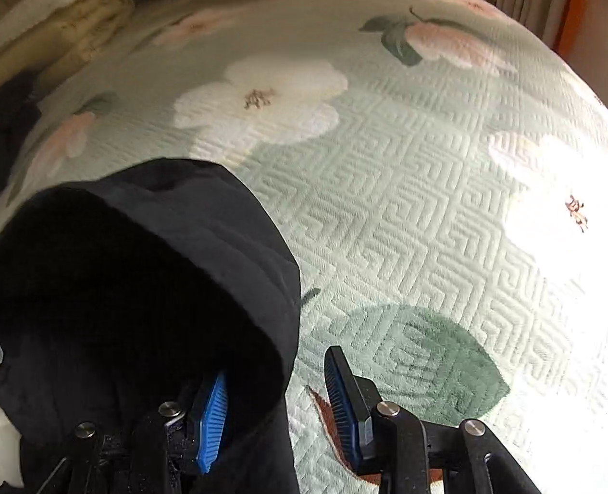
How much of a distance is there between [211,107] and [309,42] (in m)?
0.204

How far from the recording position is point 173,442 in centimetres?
6.1

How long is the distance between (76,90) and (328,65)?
0.631 meters

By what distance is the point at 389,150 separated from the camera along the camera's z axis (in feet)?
0.864

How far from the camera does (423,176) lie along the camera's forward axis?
0.805ft

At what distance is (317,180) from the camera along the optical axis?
257mm

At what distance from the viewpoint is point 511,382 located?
158mm

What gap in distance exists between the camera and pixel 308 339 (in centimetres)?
19.5

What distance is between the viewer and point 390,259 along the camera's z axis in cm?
21.4

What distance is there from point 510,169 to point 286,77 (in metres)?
0.289

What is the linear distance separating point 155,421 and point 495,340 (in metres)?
0.212

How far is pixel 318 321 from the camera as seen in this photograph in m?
0.200

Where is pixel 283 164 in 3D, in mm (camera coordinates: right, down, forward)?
(-18, -78, 272)

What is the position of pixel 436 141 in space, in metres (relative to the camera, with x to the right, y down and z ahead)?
(0.132, -0.107, 0.263)

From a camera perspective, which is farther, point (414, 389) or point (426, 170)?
point (426, 170)

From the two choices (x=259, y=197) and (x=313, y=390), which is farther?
(x=259, y=197)

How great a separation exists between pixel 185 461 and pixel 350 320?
15.4cm

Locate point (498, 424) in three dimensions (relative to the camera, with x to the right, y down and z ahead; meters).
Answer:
(0.139, 0.117, 0.146)

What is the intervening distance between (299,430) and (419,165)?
0.237 meters

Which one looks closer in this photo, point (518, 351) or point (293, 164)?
point (518, 351)

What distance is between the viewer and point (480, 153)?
0.250 m
